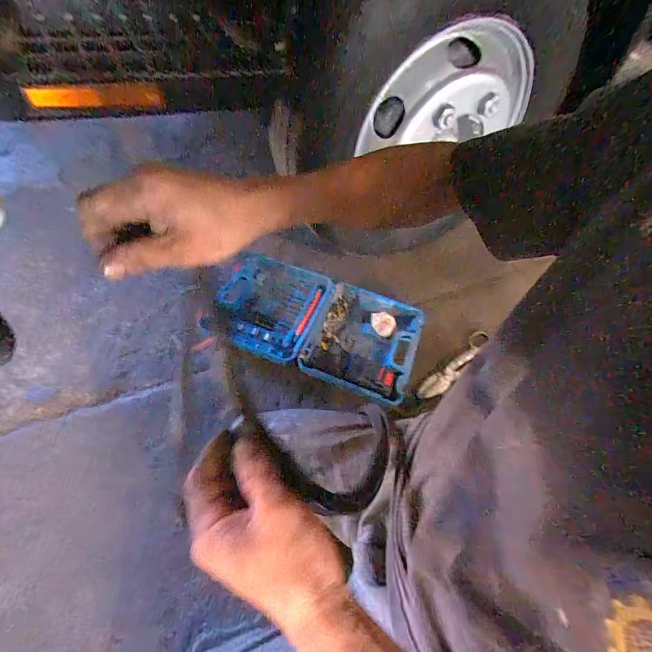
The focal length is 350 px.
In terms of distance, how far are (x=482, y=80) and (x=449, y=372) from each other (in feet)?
2.01

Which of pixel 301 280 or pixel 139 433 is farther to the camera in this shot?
pixel 301 280

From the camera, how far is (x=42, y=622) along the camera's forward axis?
0.53 meters

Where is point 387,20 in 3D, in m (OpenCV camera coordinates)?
(0.094, -0.467, 0.543)

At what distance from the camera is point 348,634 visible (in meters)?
0.20

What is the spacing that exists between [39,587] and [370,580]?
54.2cm

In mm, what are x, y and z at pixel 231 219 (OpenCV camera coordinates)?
(-68, -77, 256)

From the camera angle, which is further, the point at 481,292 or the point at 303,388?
the point at 481,292

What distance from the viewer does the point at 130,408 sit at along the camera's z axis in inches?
27.98

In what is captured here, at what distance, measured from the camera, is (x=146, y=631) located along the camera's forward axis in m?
0.53

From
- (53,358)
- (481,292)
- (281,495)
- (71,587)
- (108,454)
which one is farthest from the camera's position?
(481,292)

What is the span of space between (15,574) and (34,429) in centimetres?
23.6

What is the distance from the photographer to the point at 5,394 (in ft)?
2.31

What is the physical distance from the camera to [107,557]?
0.58 meters

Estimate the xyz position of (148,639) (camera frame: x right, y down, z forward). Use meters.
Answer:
(-0.262, 0.463, 0.522)

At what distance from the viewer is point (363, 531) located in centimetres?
41.7

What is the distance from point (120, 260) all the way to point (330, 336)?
2.110 ft

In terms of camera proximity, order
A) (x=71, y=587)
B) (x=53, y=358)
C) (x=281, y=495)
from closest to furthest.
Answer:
(x=281, y=495) < (x=71, y=587) < (x=53, y=358)

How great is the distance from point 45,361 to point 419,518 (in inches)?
31.42

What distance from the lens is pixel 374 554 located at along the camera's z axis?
1.317 ft

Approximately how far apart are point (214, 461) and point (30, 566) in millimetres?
580

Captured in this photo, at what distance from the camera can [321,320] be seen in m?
0.89

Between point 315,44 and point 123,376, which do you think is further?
point 123,376
